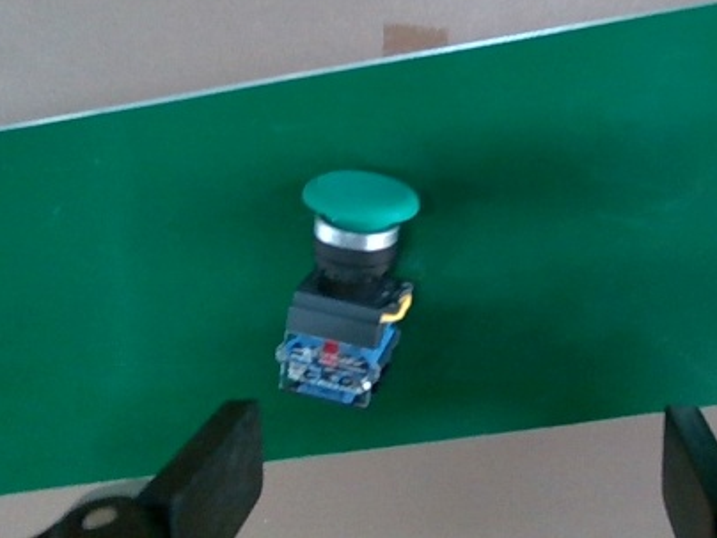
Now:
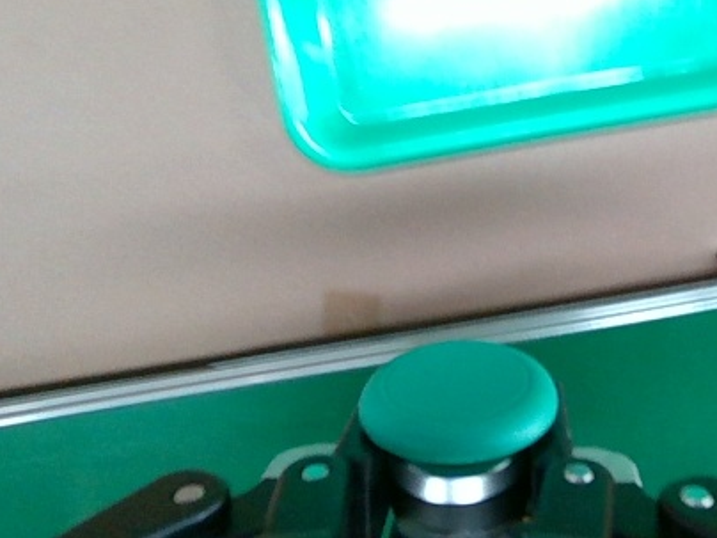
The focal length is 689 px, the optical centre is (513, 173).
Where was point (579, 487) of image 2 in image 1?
on the gripper
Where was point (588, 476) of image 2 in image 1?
on the gripper
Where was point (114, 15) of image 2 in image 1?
out of view
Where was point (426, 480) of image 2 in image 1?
moved
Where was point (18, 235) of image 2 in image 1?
out of view
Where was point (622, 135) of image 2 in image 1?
out of view
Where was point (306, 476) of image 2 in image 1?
on the gripper
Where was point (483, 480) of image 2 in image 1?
moved
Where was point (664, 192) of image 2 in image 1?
out of view
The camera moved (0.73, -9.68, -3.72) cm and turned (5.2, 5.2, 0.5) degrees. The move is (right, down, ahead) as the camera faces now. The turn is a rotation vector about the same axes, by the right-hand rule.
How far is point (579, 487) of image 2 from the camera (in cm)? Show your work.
Same point in image 1: it moves with the camera, so can't triangulate
Depth by eye ≈ 11.3 cm
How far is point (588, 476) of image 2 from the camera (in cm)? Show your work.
Same point in image 1: it moves with the camera, so can't triangulate
Depth by eye ≈ 11.6 cm
